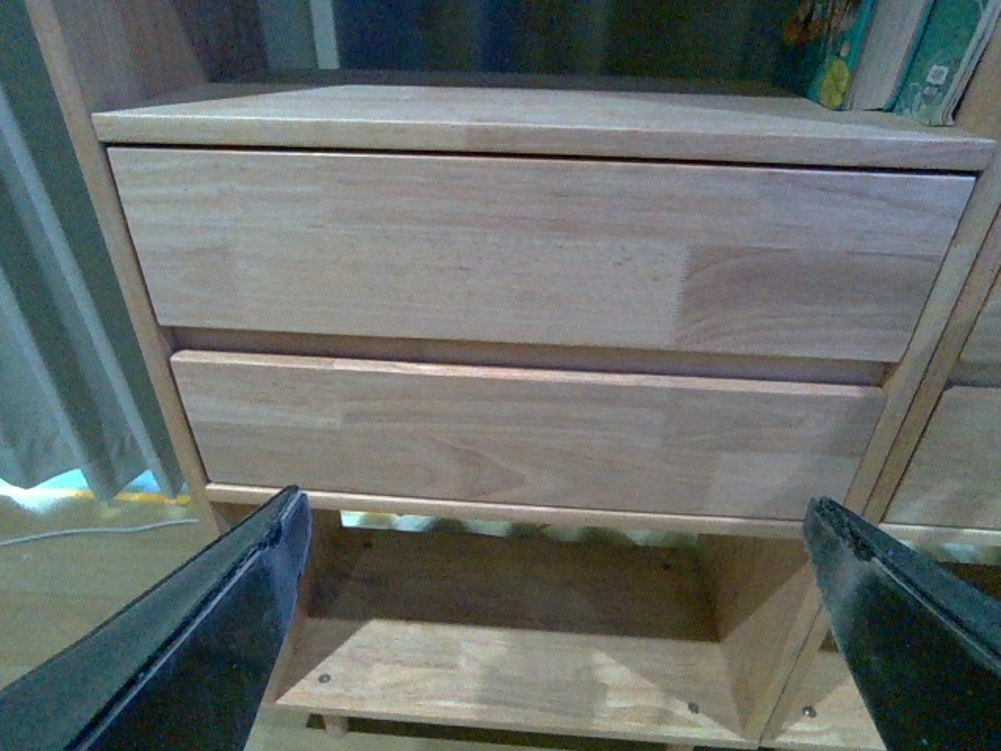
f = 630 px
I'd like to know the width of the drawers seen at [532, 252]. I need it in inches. 5 inches.
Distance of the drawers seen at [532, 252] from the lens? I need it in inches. 16 inches.
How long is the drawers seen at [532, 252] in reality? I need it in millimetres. 545 millimetres.
